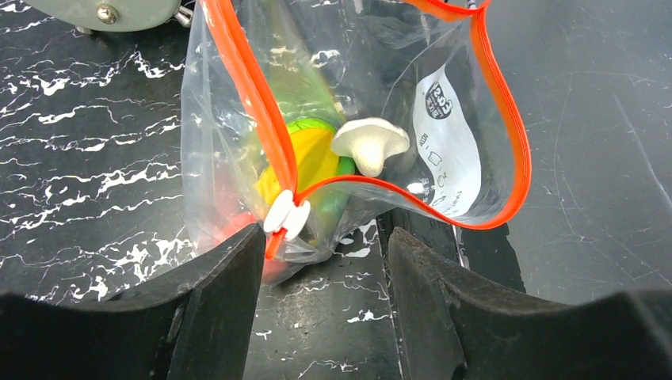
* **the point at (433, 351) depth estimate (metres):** 0.09
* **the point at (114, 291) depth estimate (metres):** 0.38
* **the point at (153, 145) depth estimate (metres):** 0.43
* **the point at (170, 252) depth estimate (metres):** 0.38
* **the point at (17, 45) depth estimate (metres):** 0.50
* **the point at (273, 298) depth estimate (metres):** 0.36
